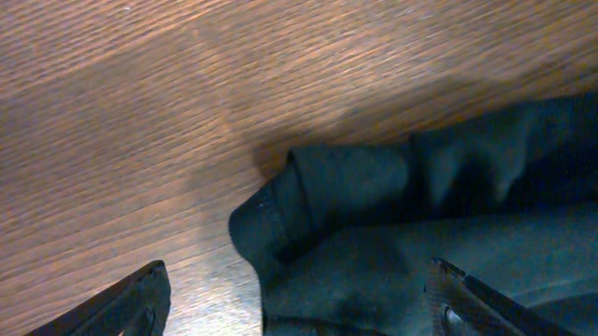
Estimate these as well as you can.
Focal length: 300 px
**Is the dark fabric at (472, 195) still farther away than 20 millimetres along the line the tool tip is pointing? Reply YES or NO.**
YES.

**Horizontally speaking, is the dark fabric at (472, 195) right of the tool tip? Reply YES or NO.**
YES.

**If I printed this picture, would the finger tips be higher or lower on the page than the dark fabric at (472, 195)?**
Lower.

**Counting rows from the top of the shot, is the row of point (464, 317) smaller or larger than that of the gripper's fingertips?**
Larger.

